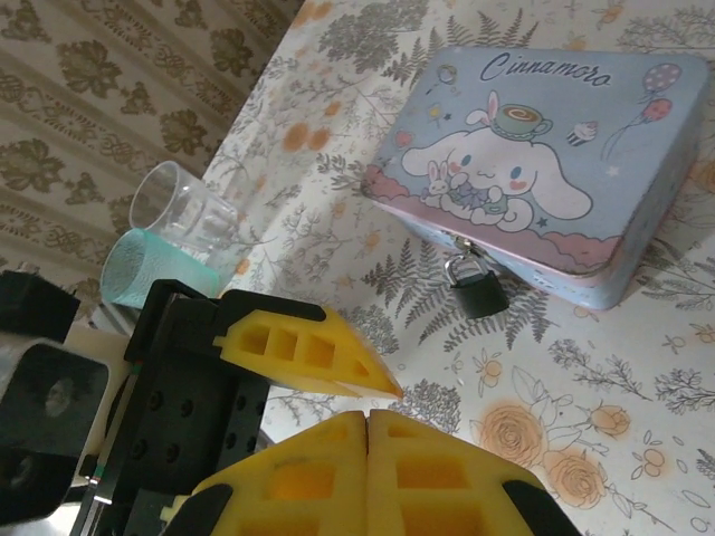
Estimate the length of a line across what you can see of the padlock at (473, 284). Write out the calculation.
True size ≈ 3.0 cm
Opposite edges: (455, 294), (495, 274)
Size in the image = √((495 - 455)² + (294 - 274)²) = 45 px
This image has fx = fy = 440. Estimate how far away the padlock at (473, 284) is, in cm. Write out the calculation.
Depth = focal length · true size / size in the image = 440 · 3.0 / 45 = 29.3 cm
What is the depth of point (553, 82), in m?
0.255
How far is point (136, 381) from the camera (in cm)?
15.3
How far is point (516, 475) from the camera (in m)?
0.065
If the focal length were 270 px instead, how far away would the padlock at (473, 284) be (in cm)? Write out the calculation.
Depth = focal length · true size / size in the image = 270 · 3.0 / 45 = 18.0 cm
